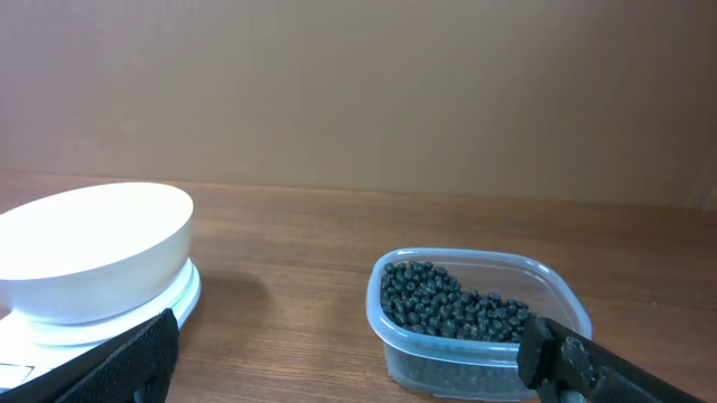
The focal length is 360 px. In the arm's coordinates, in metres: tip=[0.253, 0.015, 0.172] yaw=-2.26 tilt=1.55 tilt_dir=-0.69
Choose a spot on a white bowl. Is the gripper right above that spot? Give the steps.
White bowl: at (95, 240)
Where the gripper would land: below the image
Error right in the image ≈ -0.269 m
Error up in the image ≈ 0.248 m
Image right, in the arm's axes = (cos(yaw), sin(yaw)) = (cos(-2.26), sin(-2.26)) = (-0.636, -0.772)
Image up, in the arm's axes = (-sin(yaw), cos(yaw)) = (0.772, -0.636)
Move = error right · image right + error up · image up = -0.269 · (-0.636, -0.772) + 0.248 · (0.772, -0.636) = (0.363, 0.050) m
Target = tip + move = (0.253, 0.015) + (0.363, 0.050) = (0.616, 0.065) m
Length of the move = √(0.363² + 0.050²) = 0.366 m
Lined up (within 0.02 m)? 0.366 ≥ 0.02, so no
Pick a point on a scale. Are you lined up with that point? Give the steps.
Scale: at (38, 345)
Where the gripper would land: below the image
Error right in the image ≈ -0.251 m
Error up in the image ≈ 0.138 m
Image right, in the arm's axes = (cos(yaw), sin(yaw)) = (cos(-2.26), sin(-2.26)) = (-0.636, -0.772)
Image up, in the arm's axes = (-sin(yaw), cos(yaw)) = (0.772, -0.636)
Move = error right · image right + error up · image up = -0.251 · (-0.636, -0.772) + 0.138 · (0.772, -0.636) = (0.266, 0.106) m
Target = tip + move = (0.253, 0.015) + (0.266, 0.106) = (0.519, 0.121) m
Length of the move = √(0.266² + 0.106²) = 0.286 m
Lined up (within 0.02 m)? 0.286 ≥ 0.02, so no
